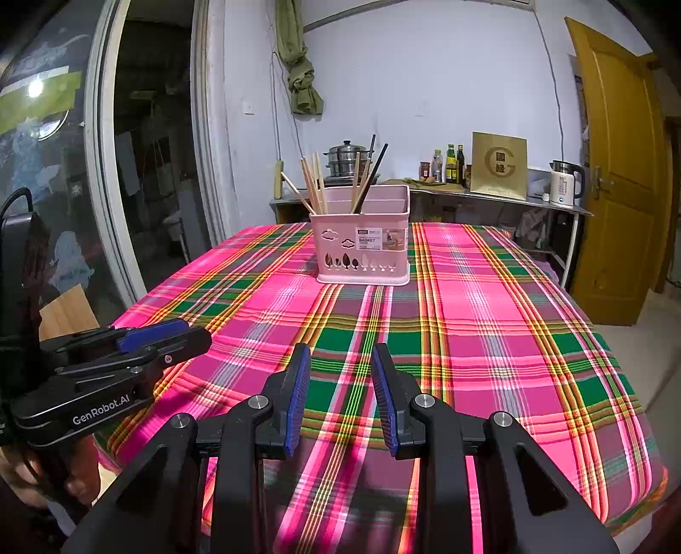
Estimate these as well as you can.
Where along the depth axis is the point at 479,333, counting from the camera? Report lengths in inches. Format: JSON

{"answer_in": 10.5}

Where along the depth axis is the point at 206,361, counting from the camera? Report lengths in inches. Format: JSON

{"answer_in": 10.5}

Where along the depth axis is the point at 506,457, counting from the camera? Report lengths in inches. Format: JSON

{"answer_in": 1.9}

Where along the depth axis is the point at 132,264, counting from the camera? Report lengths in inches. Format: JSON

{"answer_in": 32.5}

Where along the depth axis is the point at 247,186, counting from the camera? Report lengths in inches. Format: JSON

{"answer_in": 50.6}

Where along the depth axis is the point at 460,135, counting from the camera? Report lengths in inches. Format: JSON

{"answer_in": 52.1}

